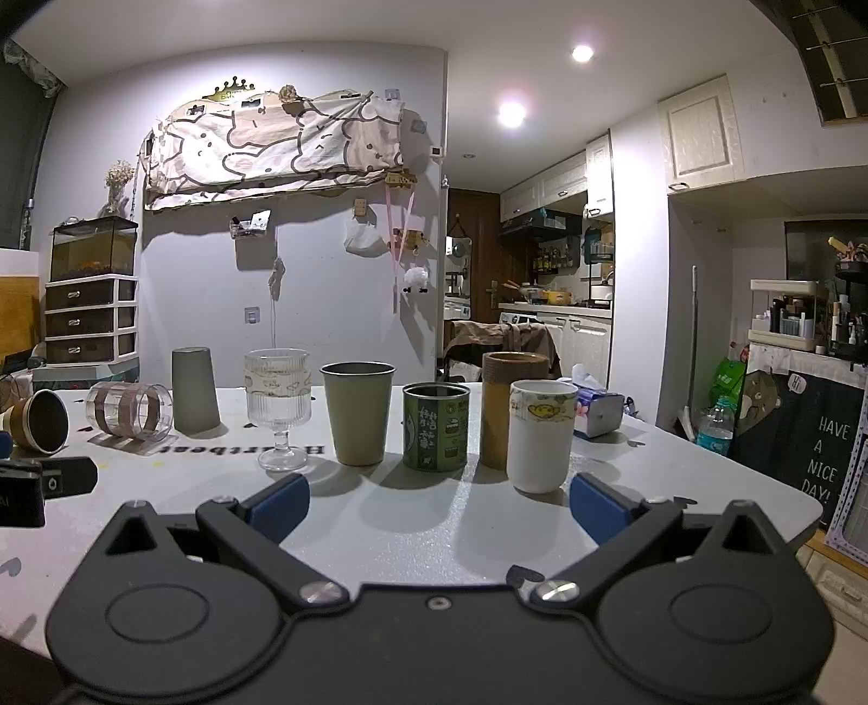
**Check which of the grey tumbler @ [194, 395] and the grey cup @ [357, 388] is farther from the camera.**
The grey tumbler is further away.

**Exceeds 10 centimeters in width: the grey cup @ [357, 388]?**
No

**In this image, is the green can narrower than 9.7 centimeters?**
Yes

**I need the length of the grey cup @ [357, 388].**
Roughly 11.7 centimeters.

